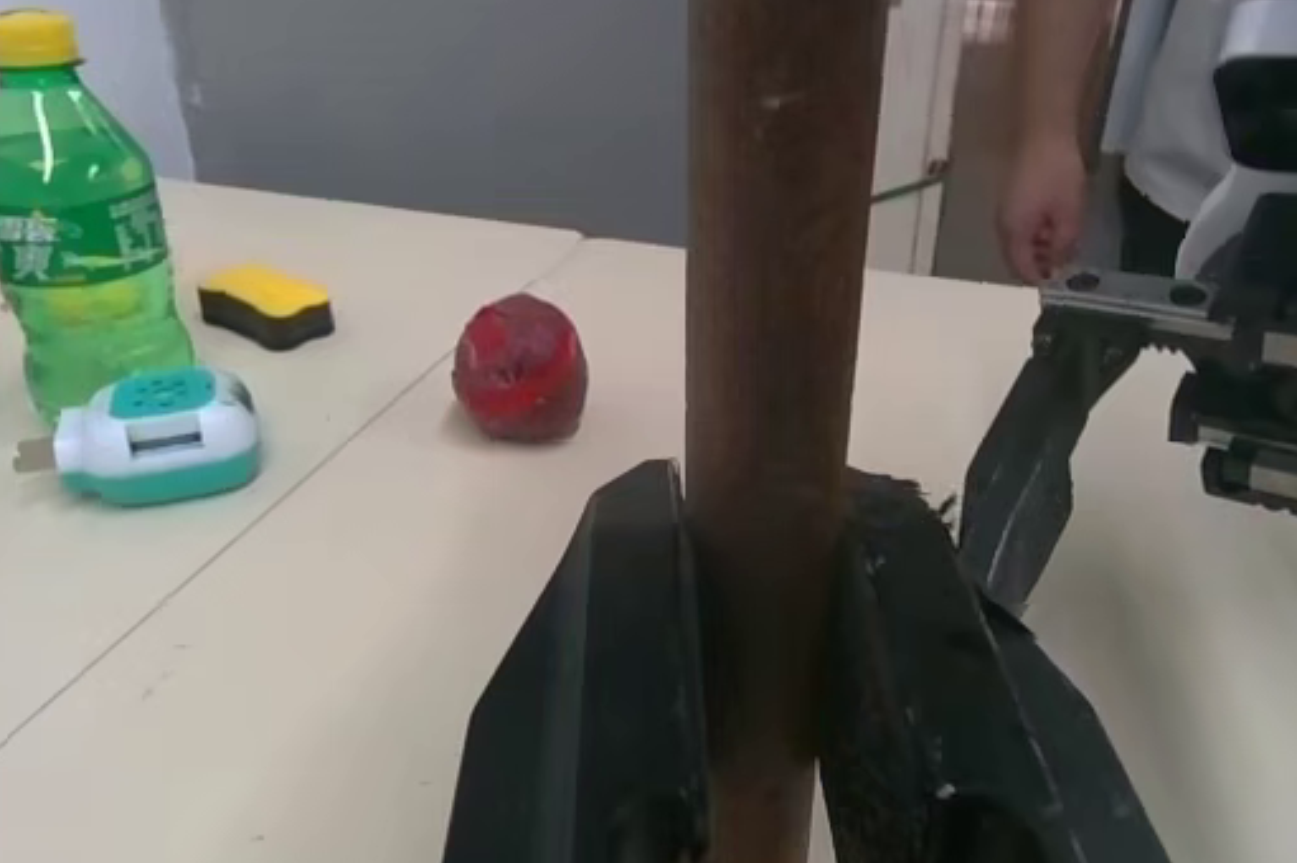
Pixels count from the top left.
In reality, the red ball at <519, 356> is 5.1 cm wide.
